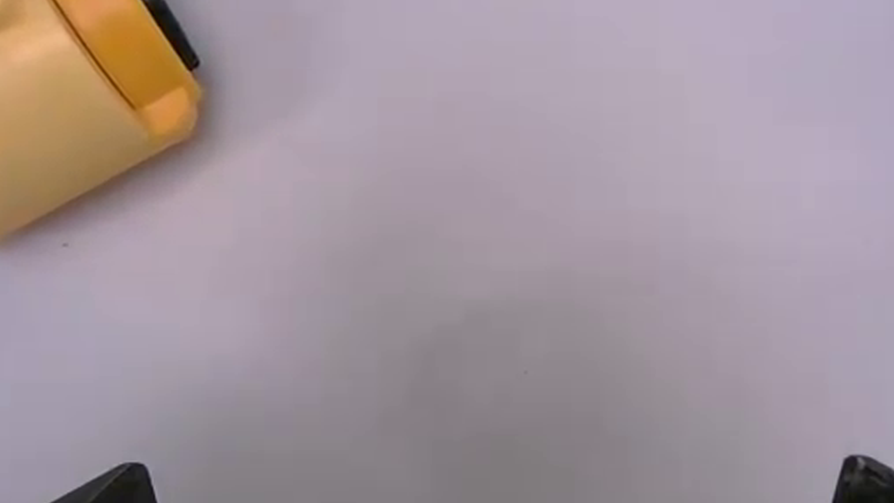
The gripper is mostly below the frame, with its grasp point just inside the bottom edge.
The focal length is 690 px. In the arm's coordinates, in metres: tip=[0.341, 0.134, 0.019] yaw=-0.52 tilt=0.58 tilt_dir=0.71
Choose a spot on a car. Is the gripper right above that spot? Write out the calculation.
Car: at (30, 62)
Spot straight below the gripper: (441, 429)
Error right in the image ≈ -0.070 m
Error up in the image ≈ 0.065 m
Image right, in the arm's axes = (cos(yaw), sin(yaw)) = (cos(-0.52), sin(-0.52)) = (0.868, -0.497)
Image up, in the arm's axes = (-sin(yaw), cos(yaw)) = (0.497, 0.868)
Move = error right · image right + error up · image up = -0.070 · (0.868, -0.497) + 0.065 · (0.497, 0.868) = (-0.028, 0.091) m
New position = tip + move = (0.341, 0.134) + (-0.028, 0.091) = (0.313, 0.225) m
Distance to move = √((-0.028)² + 0.091²) = 0.095 m
Lined up (within 0.02 m)? 0.095 ≥ 0.02, so no
